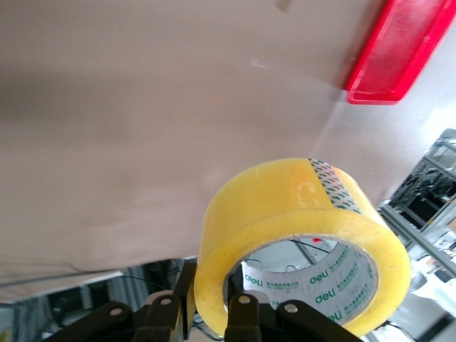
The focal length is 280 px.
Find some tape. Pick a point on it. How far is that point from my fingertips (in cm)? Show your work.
Where the fingertips would meet: at (212, 278), depth ≈ 16.4 cm
Tape: at (283, 199), depth ≈ 12.9 cm
Ahead = object depth − fingertip depth = 12.9 − 16.4 = -3.5 cm
Right of the fingertips ≈ 3.5 cm
Down from the fingertips ≈ -5.0 cm
Total distance = √(ahead² + right² + down²) = √((-3.5)² + 3.5² + (-5.0)²) = 7.0 cm
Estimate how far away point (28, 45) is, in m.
0.374
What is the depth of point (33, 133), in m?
0.447
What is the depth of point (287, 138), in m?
0.759
